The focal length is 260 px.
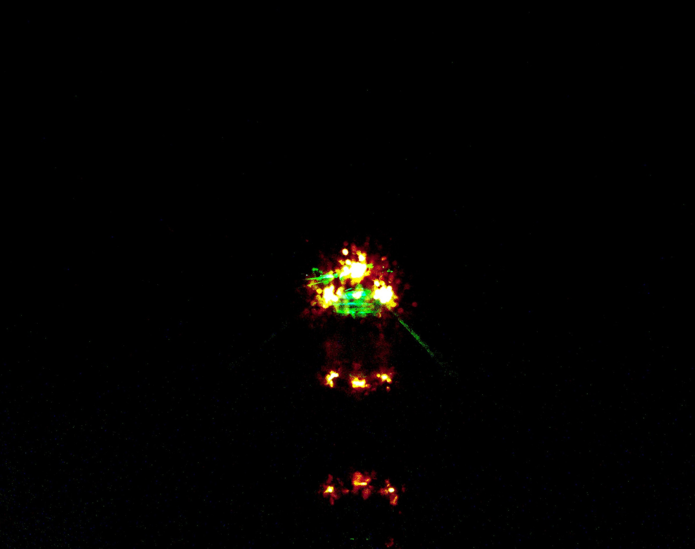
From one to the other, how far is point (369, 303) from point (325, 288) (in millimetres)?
1326

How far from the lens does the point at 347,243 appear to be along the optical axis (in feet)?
24.0

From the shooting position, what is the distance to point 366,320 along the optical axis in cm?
737

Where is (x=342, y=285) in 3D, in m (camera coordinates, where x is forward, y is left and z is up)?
(7.32, 0.28, -0.34)

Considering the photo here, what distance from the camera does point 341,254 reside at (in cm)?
741

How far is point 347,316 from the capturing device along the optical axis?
735 centimetres

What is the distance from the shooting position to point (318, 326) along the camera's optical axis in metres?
7.51

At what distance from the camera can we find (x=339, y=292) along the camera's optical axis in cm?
735

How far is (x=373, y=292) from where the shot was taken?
735 centimetres

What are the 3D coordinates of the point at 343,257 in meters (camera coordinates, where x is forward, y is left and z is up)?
(7.39, 0.26, 0.43)

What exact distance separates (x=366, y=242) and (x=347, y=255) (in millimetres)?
677

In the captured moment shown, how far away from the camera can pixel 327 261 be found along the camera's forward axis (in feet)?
24.2

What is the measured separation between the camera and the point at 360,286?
24.1 ft

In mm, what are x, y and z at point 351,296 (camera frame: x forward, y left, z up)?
(7348, 12, -647)
